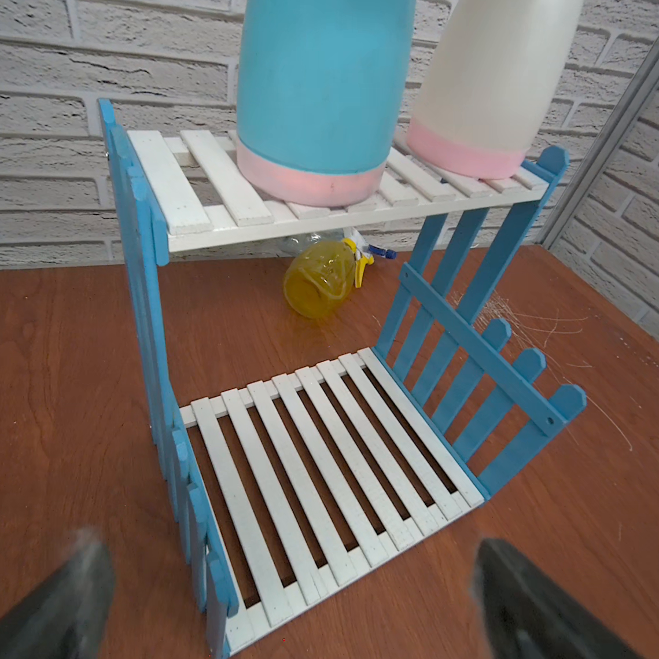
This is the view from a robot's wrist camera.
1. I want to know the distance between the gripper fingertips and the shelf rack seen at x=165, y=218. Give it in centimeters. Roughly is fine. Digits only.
14
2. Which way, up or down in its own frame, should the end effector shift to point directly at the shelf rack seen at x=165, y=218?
up
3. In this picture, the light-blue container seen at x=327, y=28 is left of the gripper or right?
right
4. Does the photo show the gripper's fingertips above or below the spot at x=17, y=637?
above
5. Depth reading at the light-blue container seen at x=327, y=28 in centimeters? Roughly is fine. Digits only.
15
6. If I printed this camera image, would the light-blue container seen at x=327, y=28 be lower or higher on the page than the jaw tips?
higher
